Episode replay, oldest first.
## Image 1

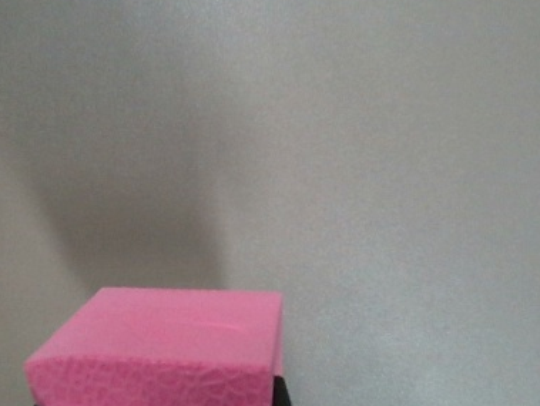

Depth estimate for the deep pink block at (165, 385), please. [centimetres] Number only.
12.0
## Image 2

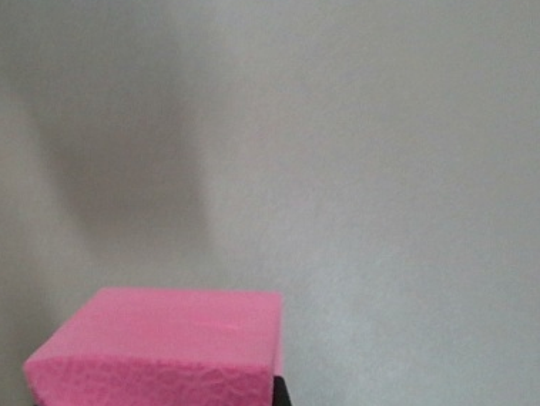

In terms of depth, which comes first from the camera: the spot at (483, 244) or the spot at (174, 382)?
spot at (174, 382)
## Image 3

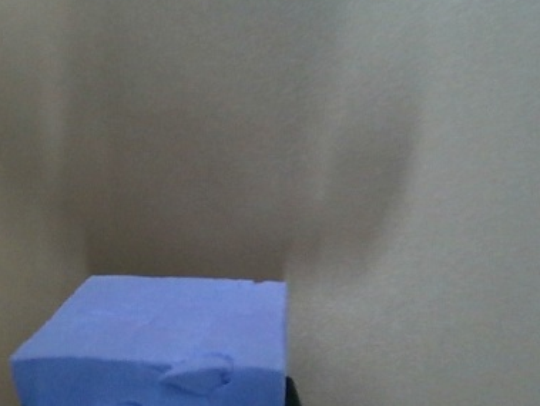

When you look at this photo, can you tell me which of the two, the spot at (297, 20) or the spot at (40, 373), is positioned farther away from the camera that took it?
spot at (297, 20)
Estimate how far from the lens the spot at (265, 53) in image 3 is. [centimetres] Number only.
17.9
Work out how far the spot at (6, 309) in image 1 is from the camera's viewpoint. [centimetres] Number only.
25.0
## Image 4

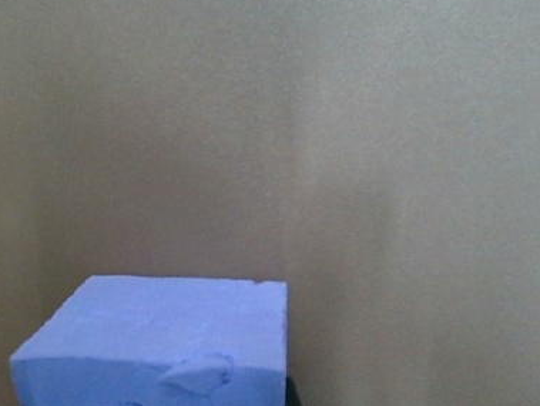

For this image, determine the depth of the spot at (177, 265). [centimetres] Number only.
17.2
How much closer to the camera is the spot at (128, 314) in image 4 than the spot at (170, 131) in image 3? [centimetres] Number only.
4.7
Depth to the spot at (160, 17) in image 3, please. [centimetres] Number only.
17.8
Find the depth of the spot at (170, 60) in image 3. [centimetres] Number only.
18.0
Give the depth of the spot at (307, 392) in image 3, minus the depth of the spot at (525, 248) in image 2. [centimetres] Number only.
-10.2
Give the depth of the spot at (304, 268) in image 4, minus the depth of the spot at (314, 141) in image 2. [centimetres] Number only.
-10.9
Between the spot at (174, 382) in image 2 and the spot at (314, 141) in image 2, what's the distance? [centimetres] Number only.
17.9
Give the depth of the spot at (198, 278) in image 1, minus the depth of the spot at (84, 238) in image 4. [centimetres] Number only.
8.1
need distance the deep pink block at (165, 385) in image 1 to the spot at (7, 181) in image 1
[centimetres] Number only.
16.4
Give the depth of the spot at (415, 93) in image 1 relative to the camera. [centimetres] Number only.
24.6
